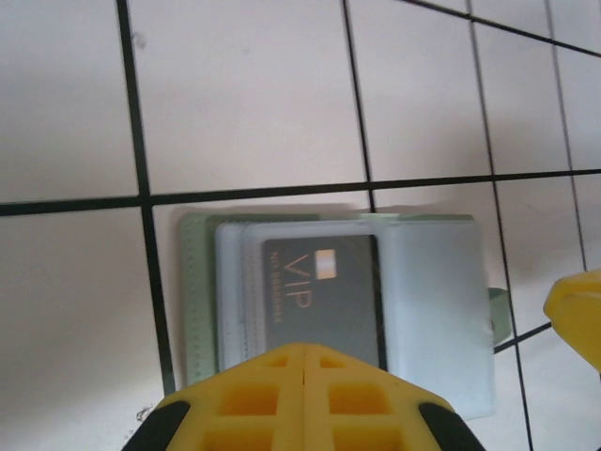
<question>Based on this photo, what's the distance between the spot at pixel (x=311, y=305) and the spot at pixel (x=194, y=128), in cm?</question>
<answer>8.0</answer>
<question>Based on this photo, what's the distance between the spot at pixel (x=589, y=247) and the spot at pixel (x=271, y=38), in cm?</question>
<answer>28.1</answer>
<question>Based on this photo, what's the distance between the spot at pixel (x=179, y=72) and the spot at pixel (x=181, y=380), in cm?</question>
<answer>10.9</answer>
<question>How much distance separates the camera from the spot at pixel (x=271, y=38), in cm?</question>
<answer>15.5</answer>
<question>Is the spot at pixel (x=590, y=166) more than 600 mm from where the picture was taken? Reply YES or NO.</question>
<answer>NO</answer>
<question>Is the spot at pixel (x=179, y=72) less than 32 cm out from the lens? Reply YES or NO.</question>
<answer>YES</answer>
